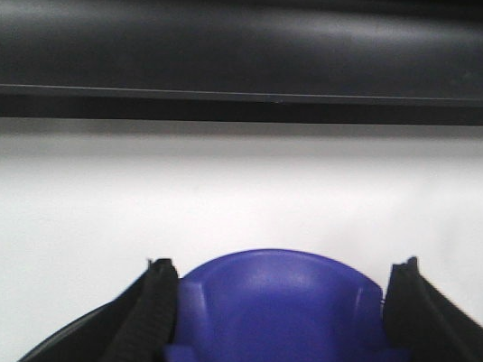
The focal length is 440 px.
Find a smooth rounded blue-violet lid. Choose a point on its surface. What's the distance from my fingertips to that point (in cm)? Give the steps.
Where the fingertips would meet: at (284, 292), depth ≈ 11.6 cm
Smooth rounded blue-violet lid: at (278, 324), depth ≈ 11.9 cm
Forward = object depth - fingertip depth = 11.9 - 11.6 = 0.3 cm
Right of the fingertips ≈ -0.2 cm
Down from the fingertips ≈ 0.9 cm
Straight-line distance = √(forward² + right² + down²) = √(0.3² + (-0.2)² + 0.9²) = 1.0 cm
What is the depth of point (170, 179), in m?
0.40
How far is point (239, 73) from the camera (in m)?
0.34
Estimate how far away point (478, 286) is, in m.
0.50
